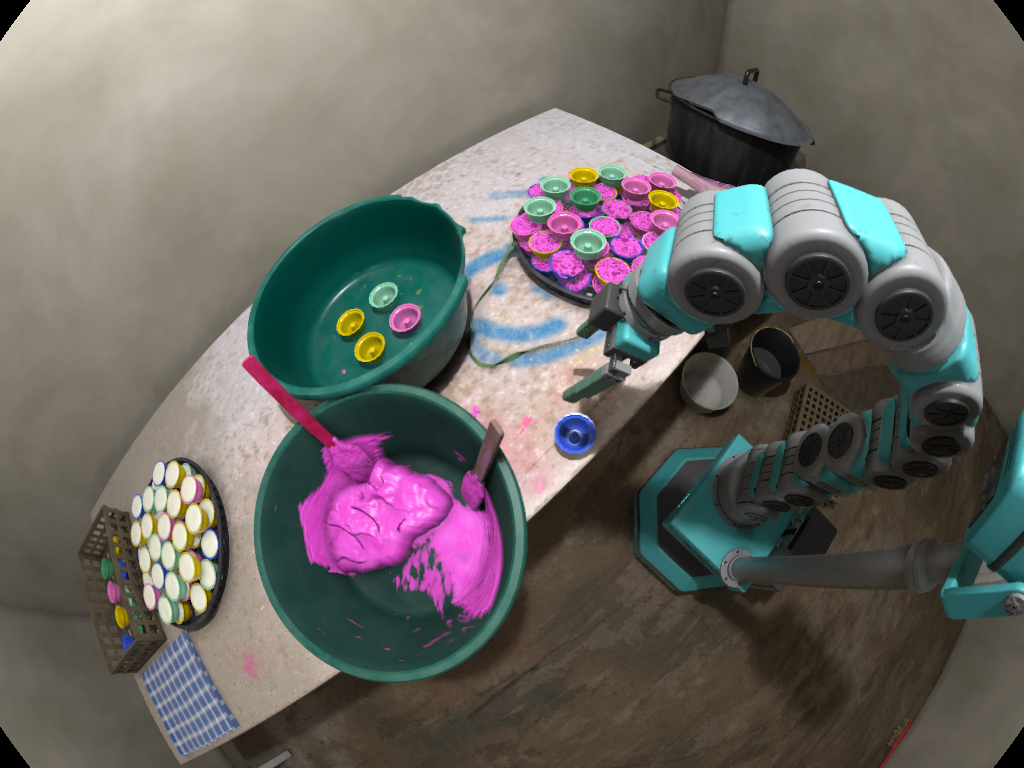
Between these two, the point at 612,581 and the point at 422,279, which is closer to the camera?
the point at 422,279

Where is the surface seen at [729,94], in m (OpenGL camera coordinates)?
(0.542, 0.722, -0.612)

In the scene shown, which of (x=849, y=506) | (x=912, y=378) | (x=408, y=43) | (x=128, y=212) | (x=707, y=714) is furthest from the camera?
(x=849, y=506)

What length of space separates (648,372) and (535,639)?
0.978 meters

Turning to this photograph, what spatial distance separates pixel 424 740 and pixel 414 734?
0.042 m

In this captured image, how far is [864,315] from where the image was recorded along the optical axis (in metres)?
0.159

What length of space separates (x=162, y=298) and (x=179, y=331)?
0.111 metres

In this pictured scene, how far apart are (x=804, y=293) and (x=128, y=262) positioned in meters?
1.083

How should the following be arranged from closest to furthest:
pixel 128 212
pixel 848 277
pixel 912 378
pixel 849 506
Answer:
pixel 848 277 → pixel 912 378 → pixel 128 212 → pixel 849 506

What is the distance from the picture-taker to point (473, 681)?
3.169 ft

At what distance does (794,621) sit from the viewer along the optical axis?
877 mm

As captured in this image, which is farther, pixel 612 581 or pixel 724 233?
pixel 612 581

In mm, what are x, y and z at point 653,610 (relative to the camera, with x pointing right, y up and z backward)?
(467, -747, -1006)

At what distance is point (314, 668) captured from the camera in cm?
41.1

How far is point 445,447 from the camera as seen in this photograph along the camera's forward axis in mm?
493

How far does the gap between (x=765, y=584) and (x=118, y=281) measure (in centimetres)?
172.2

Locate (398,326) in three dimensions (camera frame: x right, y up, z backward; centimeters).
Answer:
(-20.5, 10.4, -64.3)

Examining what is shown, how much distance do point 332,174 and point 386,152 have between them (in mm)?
157

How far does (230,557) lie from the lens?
1.637 ft

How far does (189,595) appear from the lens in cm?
43.8

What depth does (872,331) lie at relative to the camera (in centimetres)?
16.3

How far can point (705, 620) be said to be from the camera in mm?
958

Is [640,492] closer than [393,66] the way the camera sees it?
No
